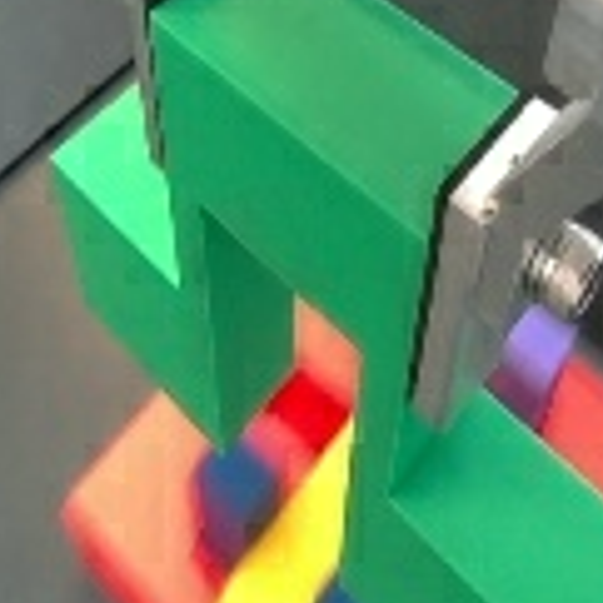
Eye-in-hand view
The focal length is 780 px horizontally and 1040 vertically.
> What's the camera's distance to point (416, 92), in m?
Approximately 0.130 m
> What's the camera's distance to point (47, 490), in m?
Approximately 0.448 m
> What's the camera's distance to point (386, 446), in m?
Approximately 0.147 m
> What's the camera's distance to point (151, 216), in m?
Approximately 0.194 m
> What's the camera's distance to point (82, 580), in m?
Approximately 0.423 m
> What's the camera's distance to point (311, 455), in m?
Approximately 0.453 m
